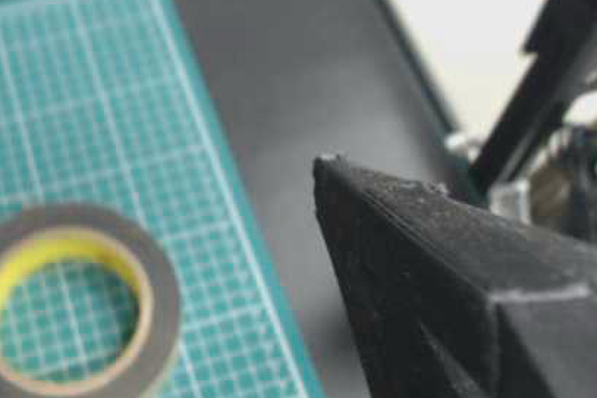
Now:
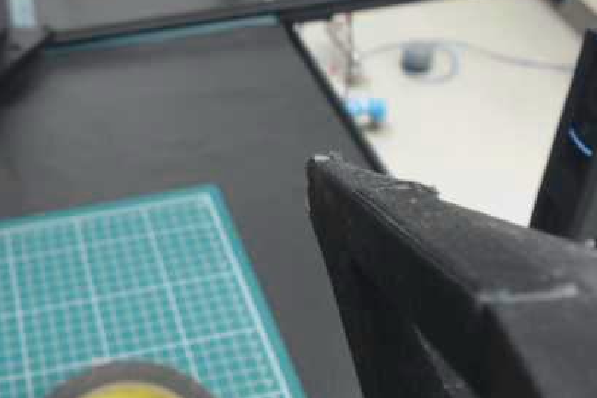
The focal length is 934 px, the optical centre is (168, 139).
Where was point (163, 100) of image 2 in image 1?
out of view
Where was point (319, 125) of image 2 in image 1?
out of view
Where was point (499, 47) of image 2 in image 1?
out of view
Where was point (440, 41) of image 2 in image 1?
out of view
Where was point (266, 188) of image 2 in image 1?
out of view
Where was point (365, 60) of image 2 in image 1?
out of view
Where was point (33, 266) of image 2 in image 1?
out of view
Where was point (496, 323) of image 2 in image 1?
on the gripper
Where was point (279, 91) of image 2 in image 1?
out of view
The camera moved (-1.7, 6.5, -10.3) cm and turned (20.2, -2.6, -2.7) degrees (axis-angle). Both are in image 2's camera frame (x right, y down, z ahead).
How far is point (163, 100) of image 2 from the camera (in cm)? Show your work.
In image 1: out of view, so can't triangulate
Estimated depth ≈ 78.8 cm
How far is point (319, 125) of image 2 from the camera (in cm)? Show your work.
In image 1: out of view, so can't triangulate
Estimated depth ≈ 75.9 cm
